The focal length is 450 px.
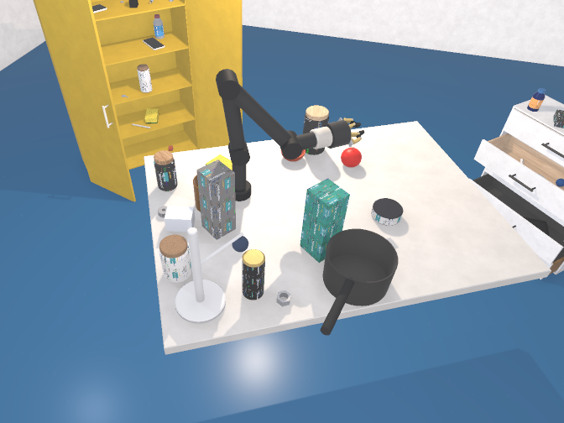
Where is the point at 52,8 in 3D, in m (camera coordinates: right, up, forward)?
(-1.018, 0.900, 1.956)

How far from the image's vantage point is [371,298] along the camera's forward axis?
109.2 cm

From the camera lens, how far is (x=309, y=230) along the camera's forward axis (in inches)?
46.01

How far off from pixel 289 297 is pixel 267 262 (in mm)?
134

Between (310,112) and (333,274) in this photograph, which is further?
(310,112)

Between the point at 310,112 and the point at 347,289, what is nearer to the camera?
the point at 347,289

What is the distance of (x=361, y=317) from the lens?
213.9 centimetres

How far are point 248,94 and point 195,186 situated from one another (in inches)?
11.84

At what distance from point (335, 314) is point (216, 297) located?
29.9cm

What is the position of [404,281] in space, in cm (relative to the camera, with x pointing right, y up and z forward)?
(31.0, -17.7, 117.3)

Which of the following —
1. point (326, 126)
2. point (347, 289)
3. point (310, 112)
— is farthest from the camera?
point (310, 112)

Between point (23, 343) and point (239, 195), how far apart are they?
1330mm

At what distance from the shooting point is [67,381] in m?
1.820

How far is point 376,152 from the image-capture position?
1568 millimetres

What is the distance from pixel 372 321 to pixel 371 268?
1.018 meters

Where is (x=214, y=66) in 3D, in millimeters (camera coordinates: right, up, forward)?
(-376, 806, 2514)

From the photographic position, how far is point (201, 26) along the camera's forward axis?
2.395m

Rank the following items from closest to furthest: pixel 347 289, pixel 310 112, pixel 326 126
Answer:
pixel 347 289 < pixel 326 126 < pixel 310 112

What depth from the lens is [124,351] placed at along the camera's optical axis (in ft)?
6.346

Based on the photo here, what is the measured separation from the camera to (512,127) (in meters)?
2.320

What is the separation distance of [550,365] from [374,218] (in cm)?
129.7

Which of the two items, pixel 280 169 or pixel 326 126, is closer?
pixel 326 126

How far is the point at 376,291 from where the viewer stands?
3.535 feet
